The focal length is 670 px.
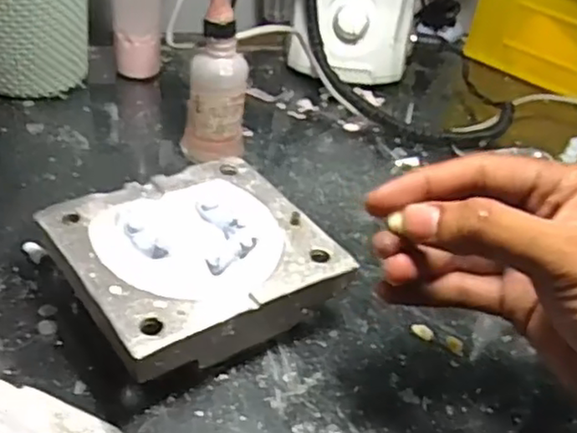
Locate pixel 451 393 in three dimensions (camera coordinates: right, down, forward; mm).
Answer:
(82, 89, 337)

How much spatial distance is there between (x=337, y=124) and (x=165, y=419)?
30.7 cm

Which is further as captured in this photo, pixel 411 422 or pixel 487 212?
pixel 411 422

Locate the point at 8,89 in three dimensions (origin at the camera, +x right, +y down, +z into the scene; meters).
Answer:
(-0.209, -0.094, 0.494)

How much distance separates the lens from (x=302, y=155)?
497 mm

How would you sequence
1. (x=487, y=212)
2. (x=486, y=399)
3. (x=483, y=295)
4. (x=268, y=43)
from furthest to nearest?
(x=268, y=43) > (x=486, y=399) > (x=483, y=295) > (x=487, y=212)

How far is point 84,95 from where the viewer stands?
20.73 inches

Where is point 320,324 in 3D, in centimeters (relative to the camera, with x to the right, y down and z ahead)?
(1.7, 5.9, 36.3)

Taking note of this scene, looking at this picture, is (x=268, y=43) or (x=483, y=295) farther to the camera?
(x=268, y=43)

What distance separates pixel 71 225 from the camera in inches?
13.17

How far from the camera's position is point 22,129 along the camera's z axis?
473 millimetres

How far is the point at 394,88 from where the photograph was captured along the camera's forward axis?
60.1cm

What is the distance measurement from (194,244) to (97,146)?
0.172 metres

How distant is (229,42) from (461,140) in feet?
0.666

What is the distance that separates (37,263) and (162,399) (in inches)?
4.62

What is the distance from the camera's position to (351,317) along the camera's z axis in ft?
1.211

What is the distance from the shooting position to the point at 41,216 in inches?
13.31

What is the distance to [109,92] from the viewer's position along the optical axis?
53.9 cm

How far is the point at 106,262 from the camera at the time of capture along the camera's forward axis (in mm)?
317

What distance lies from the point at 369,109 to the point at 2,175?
27.9cm

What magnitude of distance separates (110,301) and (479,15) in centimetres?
49.1

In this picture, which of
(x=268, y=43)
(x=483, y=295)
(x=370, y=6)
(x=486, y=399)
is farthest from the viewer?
(x=268, y=43)

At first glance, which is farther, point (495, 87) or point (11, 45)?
point (495, 87)
